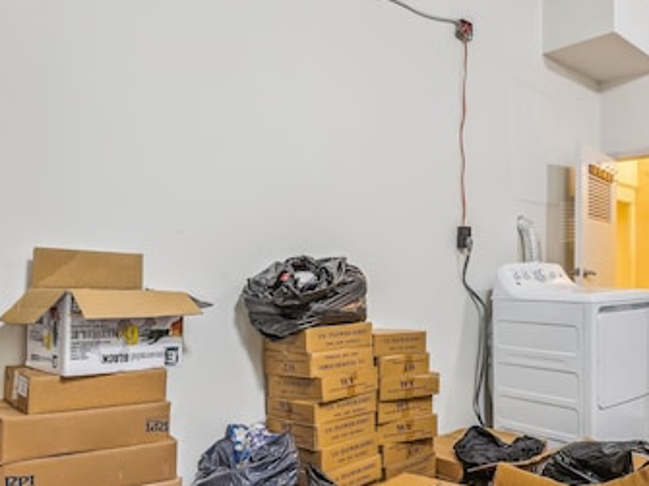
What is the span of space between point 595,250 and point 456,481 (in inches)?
71.8

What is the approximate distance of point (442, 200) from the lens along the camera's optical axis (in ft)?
9.84

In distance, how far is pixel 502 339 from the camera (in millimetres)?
2948

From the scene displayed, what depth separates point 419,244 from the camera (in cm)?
288

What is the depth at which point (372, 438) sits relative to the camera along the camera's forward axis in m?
2.23

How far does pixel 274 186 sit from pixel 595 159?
7.00 feet

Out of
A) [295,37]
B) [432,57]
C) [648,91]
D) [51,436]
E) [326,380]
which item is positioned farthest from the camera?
[648,91]

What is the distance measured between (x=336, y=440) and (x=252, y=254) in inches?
29.1

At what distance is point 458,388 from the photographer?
3.05m

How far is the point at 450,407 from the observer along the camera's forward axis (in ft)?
9.84

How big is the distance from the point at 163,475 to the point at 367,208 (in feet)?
4.53

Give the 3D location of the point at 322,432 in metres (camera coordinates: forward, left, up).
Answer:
(2.07, 0.00, -0.64)

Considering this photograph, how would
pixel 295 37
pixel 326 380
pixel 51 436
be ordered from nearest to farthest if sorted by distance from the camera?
pixel 51 436 < pixel 326 380 < pixel 295 37

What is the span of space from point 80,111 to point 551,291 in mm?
2088

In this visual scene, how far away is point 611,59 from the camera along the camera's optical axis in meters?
3.61

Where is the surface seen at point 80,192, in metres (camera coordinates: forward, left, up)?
(2.00, 0.71, 0.15)

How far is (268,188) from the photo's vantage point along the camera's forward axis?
2394 millimetres

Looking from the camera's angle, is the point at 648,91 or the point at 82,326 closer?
the point at 82,326

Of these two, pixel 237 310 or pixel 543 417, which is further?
pixel 543 417

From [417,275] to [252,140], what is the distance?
39.8 inches

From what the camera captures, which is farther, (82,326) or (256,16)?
(256,16)

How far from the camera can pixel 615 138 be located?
3.92 metres

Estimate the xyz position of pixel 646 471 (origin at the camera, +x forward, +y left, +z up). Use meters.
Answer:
(1.95, -1.12, -0.80)
